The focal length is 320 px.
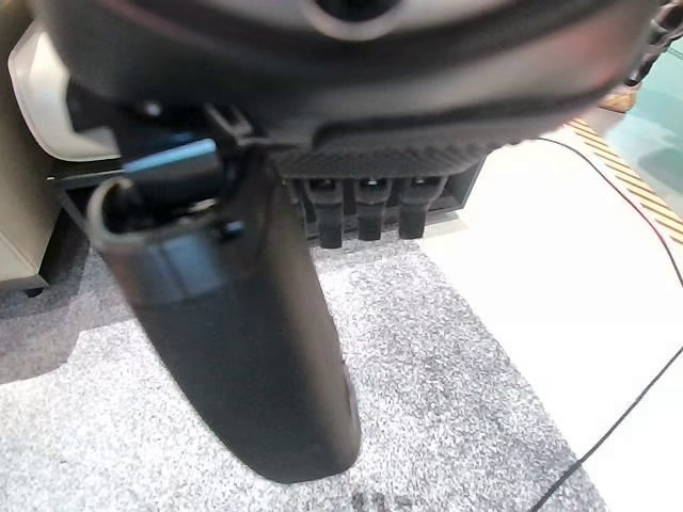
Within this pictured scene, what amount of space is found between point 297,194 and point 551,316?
0.552 m

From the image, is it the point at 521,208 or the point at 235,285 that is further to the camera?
the point at 521,208

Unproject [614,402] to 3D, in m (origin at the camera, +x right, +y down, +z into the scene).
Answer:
(0.380, 0.189, 0.439)

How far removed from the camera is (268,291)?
0.208 feet

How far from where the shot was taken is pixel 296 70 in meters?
0.047

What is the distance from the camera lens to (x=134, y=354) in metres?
0.453

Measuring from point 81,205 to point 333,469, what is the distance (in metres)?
0.466

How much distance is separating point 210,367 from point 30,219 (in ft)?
1.707

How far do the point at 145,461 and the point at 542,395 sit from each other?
1.673ft

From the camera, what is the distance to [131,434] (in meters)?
0.383

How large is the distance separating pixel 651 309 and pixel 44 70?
0.923 m

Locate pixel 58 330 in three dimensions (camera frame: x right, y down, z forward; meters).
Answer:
(-0.412, 0.094, 0.468)

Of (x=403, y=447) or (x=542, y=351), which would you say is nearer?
(x=403, y=447)

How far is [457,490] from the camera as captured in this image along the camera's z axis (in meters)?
0.367

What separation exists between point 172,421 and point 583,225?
2.773 feet

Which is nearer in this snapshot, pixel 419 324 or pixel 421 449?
pixel 421 449

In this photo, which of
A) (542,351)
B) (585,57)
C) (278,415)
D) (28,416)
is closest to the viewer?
(585,57)

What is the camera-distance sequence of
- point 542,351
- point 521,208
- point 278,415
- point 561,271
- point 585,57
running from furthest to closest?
point 521,208
point 561,271
point 542,351
point 278,415
point 585,57

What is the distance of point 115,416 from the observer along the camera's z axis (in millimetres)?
395

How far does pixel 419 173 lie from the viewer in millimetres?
79

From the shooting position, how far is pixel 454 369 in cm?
46.2

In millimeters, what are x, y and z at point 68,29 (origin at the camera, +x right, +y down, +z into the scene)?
(-35, -31, 41)

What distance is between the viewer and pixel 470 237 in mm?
654
